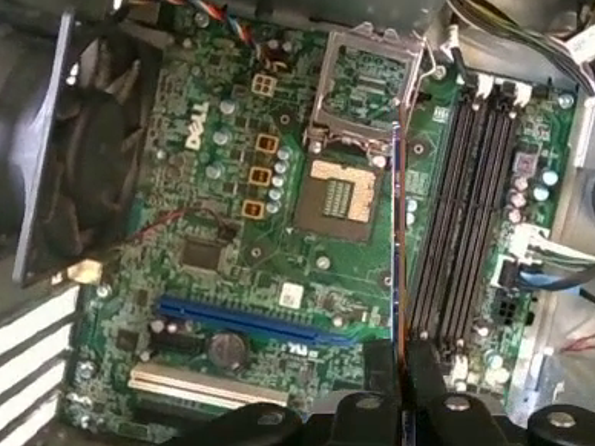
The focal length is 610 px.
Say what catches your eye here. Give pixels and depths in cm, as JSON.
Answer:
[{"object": "silver CPU socket", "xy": [341, 189], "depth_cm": 33.4}]

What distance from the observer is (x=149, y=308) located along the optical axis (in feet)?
1.16

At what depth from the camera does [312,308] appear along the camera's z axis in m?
0.34

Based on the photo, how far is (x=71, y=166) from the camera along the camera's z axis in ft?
0.73

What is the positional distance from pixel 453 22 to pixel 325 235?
0.14 meters

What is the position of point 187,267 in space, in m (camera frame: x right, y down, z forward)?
(-0.060, 0.024, 0.348)

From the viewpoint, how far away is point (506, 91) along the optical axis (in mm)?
300

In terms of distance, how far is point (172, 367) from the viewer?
13.80 inches

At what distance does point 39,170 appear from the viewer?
7.83 inches

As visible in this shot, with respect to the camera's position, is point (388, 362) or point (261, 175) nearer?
point (388, 362)

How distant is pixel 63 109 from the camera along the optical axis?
204 mm

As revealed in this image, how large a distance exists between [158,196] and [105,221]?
7.9 centimetres

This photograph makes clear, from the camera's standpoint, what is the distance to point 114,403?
14.23 inches

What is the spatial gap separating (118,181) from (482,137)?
0.613 feet

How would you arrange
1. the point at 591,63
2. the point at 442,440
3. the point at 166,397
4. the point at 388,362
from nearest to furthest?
the point at 442,440 < the point at 388,362 < the point at 591,63 < the point at 166,397

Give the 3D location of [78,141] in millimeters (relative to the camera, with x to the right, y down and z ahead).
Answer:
(-78, -29, 223)

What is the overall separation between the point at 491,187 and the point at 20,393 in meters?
0.26

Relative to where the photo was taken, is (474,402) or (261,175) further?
(261,175)
